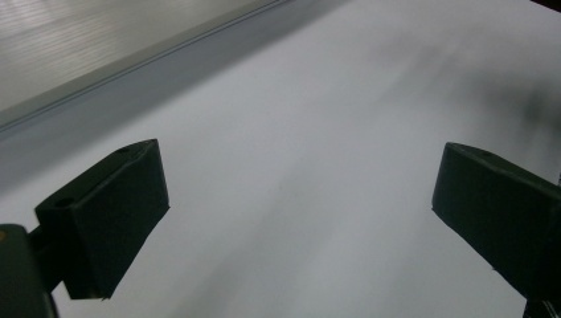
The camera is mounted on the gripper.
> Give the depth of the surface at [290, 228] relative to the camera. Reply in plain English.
The surface at [290, 228] lies at roughly 0.172 m from the camera.
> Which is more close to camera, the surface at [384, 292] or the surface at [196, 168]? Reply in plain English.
Of the surface at [196, 168] and the surface at [384, 292], the one nearer the lens is the surface at [384, 292].
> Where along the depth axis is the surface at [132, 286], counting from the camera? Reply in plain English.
The surface at [132, 286] appears at a camera distance of 0.142 m.
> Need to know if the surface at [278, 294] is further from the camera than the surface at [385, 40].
no
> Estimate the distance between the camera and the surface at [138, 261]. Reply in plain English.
The distance between the lens and the surface at [138, 261] is 0.149 m.
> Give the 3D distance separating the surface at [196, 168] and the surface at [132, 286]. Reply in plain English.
Measured in 3D, the distance from the surface at [196, 168] to the surface at [132, 286] is 0.074 m.
